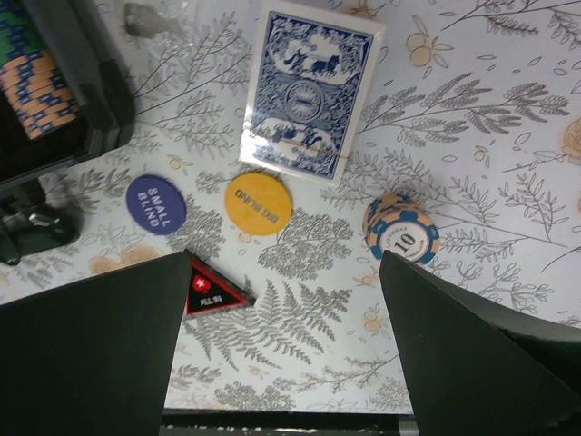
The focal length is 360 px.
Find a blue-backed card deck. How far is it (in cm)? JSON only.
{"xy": [315, 58], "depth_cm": 18.6}
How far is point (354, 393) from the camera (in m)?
0.32
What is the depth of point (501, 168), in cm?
21.0
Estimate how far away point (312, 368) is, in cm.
31.4
